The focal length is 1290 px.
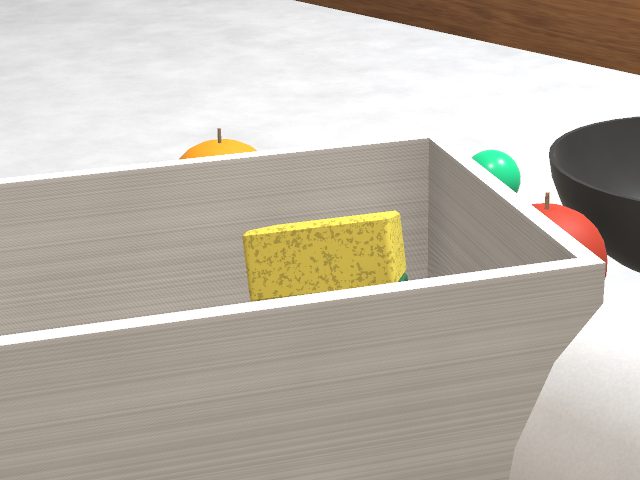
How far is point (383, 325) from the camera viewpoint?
1.727ft

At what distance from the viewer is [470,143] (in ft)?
3.609

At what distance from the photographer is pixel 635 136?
2.998ft

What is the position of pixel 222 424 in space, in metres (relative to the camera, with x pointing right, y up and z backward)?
(-0.039, -0.075, -0.522)

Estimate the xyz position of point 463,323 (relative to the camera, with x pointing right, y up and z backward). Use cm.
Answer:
(6.0, -3.5, -53.6)

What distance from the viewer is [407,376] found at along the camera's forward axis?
53.8cm

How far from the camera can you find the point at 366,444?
545mm

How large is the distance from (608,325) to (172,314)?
0.216 m

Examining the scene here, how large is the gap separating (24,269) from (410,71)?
0.725 metres

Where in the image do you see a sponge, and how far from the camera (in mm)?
[324,255], 570 mm

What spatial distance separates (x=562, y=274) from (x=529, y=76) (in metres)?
0.790

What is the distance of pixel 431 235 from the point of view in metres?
0.730

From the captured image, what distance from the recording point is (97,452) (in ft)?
1.677

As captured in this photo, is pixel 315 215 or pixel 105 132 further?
pixel 105 132

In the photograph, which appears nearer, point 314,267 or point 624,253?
point 314,267

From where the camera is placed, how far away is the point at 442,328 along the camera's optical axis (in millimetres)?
535

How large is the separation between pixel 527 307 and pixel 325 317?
8.8 cm
